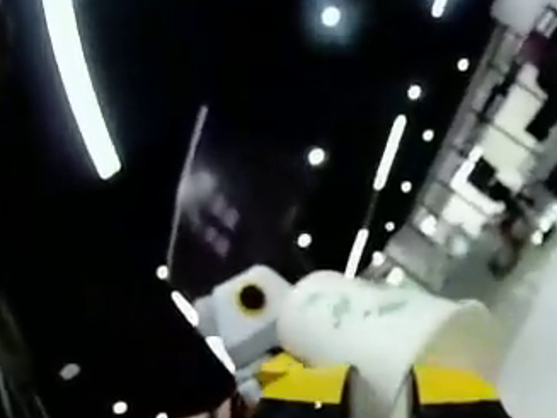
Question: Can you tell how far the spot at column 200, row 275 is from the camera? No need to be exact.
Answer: 97 centimeters

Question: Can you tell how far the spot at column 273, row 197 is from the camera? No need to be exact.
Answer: 73 centimeters

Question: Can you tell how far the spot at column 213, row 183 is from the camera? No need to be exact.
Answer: 84 centimeters

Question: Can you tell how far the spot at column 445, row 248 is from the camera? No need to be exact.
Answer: 516 centimeters

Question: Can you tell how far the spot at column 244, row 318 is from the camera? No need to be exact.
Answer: 27 centimeters

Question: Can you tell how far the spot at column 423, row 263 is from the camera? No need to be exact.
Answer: 539 centimeters

